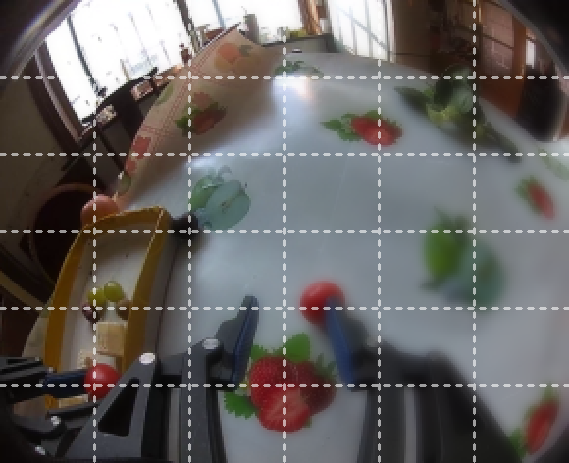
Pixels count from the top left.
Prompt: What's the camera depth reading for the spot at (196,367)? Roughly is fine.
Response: About 6 cm

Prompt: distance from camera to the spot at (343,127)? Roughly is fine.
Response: About 22 cm

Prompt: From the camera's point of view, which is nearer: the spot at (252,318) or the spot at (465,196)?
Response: The spot at (252,318)

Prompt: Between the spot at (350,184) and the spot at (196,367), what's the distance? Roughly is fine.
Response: About 18 cm

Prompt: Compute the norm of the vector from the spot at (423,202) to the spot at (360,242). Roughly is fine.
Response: About 7 cm

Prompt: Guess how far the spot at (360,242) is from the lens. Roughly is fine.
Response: About 17 cm

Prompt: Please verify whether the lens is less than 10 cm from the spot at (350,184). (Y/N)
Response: N

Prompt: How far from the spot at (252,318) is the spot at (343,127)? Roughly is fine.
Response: About 22 cm

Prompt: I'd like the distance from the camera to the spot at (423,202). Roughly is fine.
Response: About 17 cm

